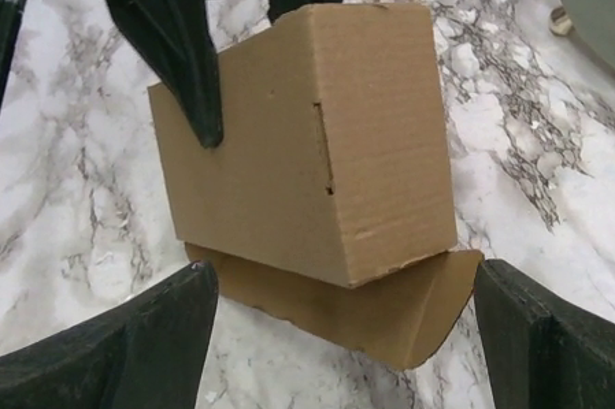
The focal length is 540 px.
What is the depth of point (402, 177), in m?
0.189
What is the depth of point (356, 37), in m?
0.175
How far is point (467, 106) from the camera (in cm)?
41.5
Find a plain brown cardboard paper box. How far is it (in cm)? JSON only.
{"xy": [319, 212], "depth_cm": 18.2}
